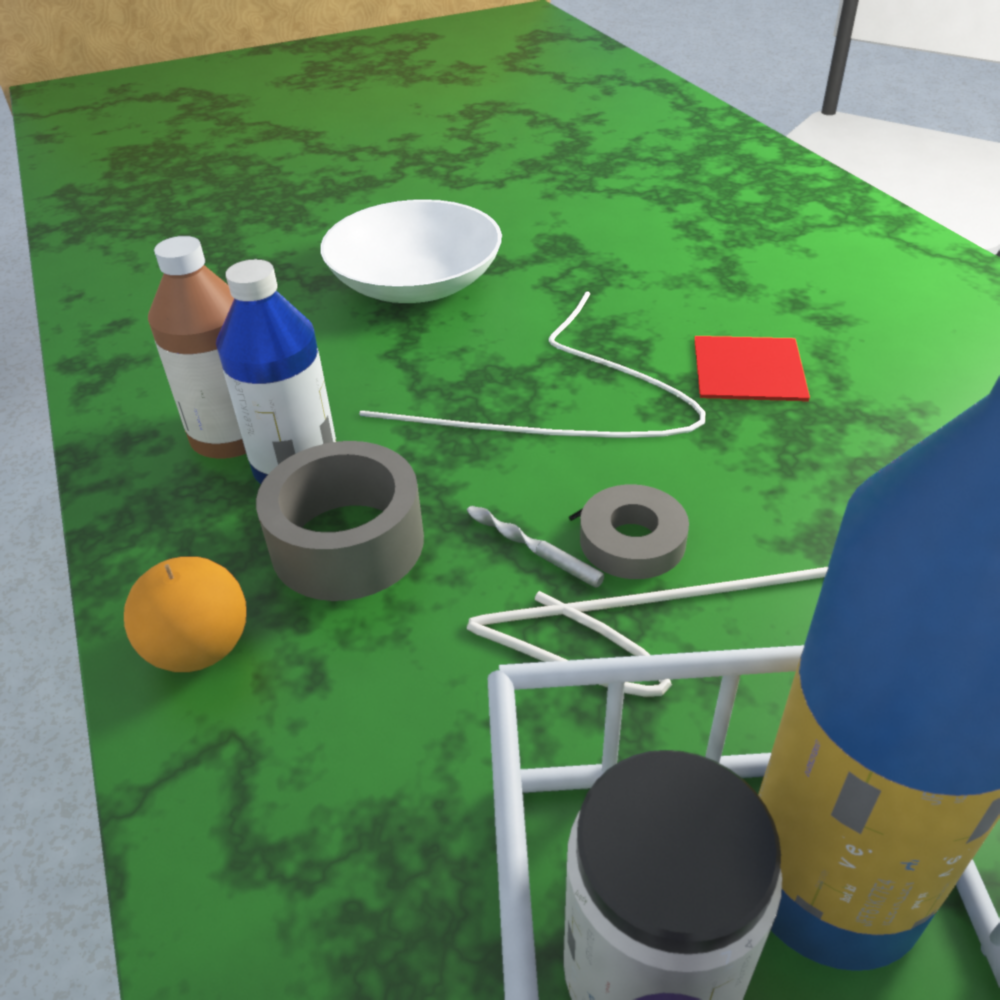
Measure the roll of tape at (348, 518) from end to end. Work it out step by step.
Actual size ≈ 9.9 cm
Endpoints: (263, 533), (419, 507)
Apparent size = √((419 - 263)² + (533 - 507)²) = 158 px
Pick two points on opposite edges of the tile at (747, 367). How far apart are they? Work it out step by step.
Actual size ≈ 8.5 cm
Endpoints: (697, 367), (802, 369)
Apparent size = √((802 - 697)² + (369 - 367)²) = 105 px
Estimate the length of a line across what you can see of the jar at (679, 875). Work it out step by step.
Actual size ≈ 7.8 cm
Endpoints: (567, 875), (780, 875)
Apparent size = 780 - 567 = 213 px
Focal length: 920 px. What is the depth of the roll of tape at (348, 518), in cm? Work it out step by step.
Depth = focal length × actual size / apparent size = 920 × 9.9 / 158 = 57.6 cm
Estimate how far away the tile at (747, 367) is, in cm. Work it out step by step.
Depth = focal length × actual size / apparent size = 920 × 8.5 / 105 = 74.5 cm
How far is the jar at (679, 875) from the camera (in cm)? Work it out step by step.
Depth = focal length × actual size / apparent size = 920 × 7.8 / 213 = 33.7 cm
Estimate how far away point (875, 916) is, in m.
0.385
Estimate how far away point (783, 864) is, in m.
0.402
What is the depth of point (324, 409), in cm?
65.9
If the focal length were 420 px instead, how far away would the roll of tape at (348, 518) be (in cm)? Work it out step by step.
Depth = focal length × actual size / apparent size = 420 × 9.9 / 158 = 26.3 cm
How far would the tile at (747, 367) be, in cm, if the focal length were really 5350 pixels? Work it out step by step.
Depth = focal length × actual size / apparent size = 5350 × 8.5 / 105 = 433.1 cm
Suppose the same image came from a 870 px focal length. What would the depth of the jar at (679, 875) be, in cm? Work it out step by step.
Depth = focal length × actual size / apparent size = 870 × 7.8 / 213 = 31.9 cm
